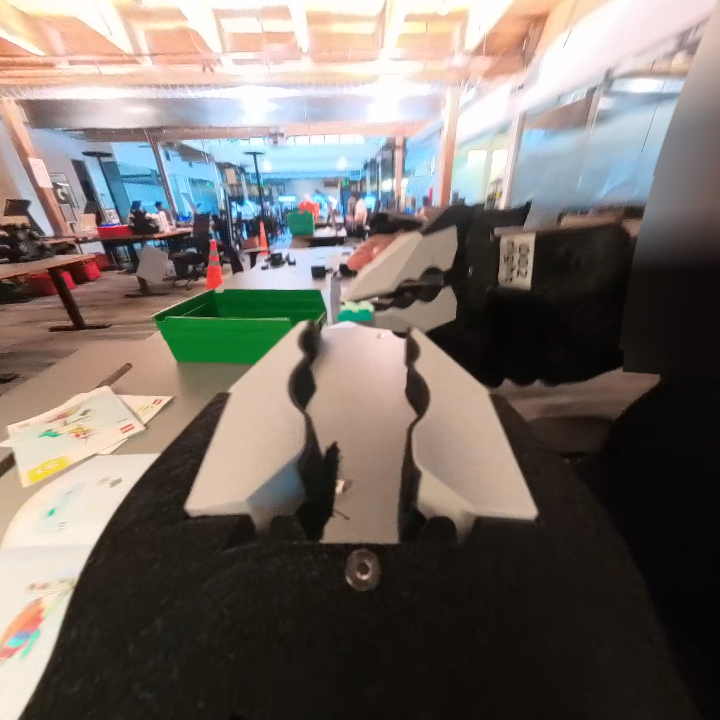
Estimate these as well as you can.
Prompt: Of the two, the green bin at 237,327 and the point at 195,407, which one is farther back? Reply in plain English.
Response: Between the green bin at 237,327 and the point at 195,407, the greater distance from the camera belongs to the green bin at 237,327.

Prompt: The point at 96,421 — depth (mm)? Reply in plain English.
Response: Looking through the camera, the point at 96,421 is about 451 mm away.

Prompt: Calculate the distance from the green bin at 237,327 to the orange cone at 214,265. Use mm. Reply in plain English.
Response: As the crow flies, the green bin at 237,327 to the orange cone at 214,265 is 3551 mm.

Prompt: Find the depth of the orange cone at 214,265. Use mm. Reply in plain English.
Response: The estimated depth of the orange cone at 214,265 from the camera is 3598 mm.

Prompt: Guess how far the point at 458,52 is from the lens. Use mm. Reply in plain English.
Response: In camera coordinates, the point at 458,52 has a depth of 4606 mm.

Prompt: Estimate how far the point at 458,52 lies from the point at 207,229 in the physical scene. Use mm. Reply in plain English.
Response: The actual distance between the point at 207,229 and the point at 458,52 is close to 4646 mm.

